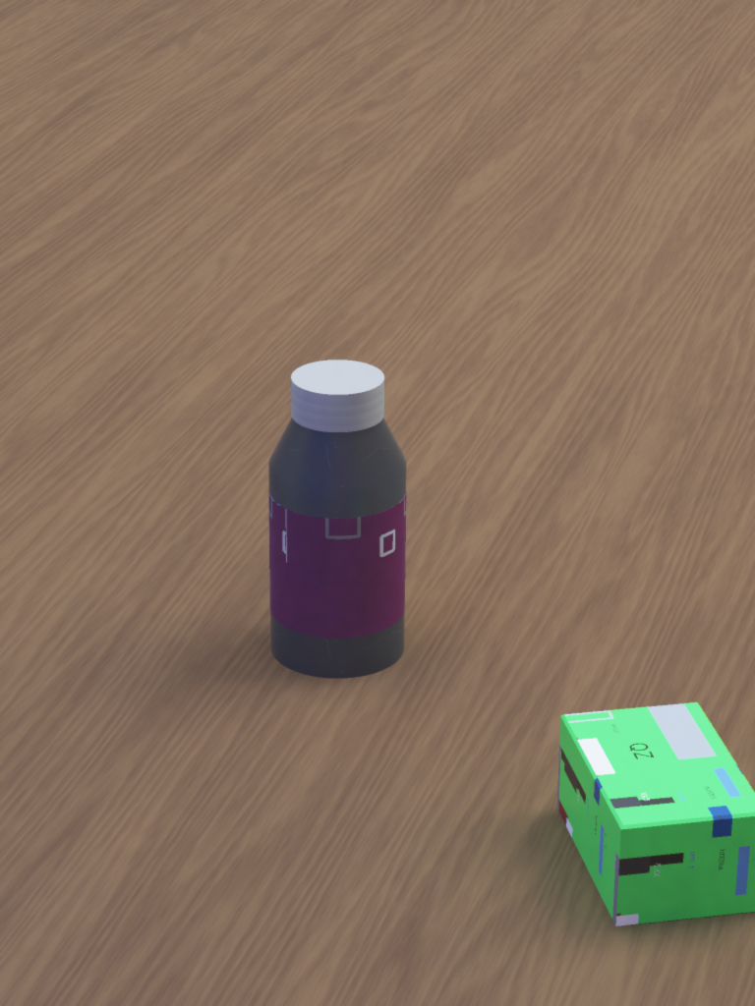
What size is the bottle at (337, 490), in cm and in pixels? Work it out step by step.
Actual size ≈ 10.5 cm
Edges: (337, 360), (337, 678)
Size in pixels = 678 − 360 = 318 px
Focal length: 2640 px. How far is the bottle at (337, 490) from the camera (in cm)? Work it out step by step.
Depth = focal length × actual size ÷ size in pixels = 2640 × 10.5 ÷ 318 = 87.2 cm
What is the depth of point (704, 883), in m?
0.737
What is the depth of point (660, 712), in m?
0.782
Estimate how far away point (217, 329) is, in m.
1.161
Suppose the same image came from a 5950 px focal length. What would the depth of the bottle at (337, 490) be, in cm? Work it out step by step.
Depth = focal length × actual size ÷ size in pixels = 5950 × 10.5 ÷ 318 = 196.5 cm
